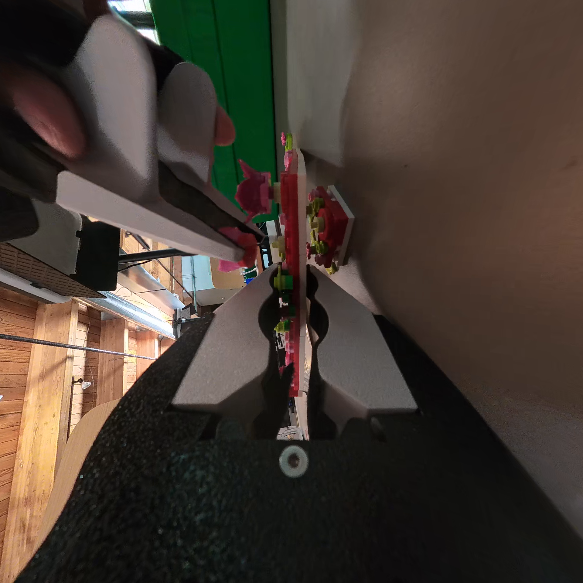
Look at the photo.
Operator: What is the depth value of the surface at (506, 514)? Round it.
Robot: 5 centimeters
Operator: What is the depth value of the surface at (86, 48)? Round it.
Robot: 7 centimeters
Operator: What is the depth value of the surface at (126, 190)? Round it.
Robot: 9 centimeters
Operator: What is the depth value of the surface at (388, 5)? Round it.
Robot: 7 centimeters
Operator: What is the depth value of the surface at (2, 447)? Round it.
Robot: 239 centimeters
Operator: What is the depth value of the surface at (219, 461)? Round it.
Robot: 5 centimeters
